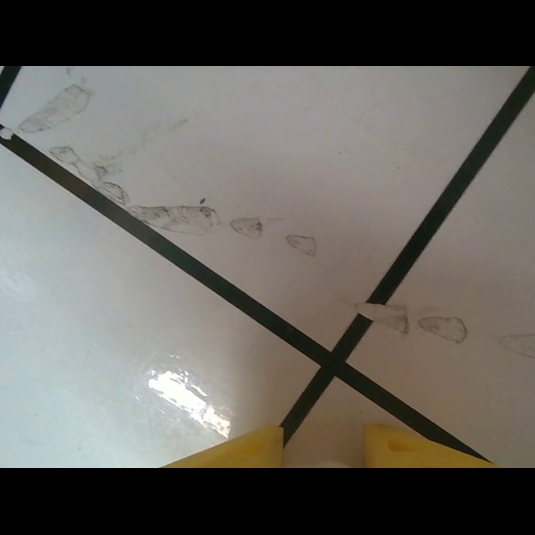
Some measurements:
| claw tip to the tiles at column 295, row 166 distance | 6.3 cm |
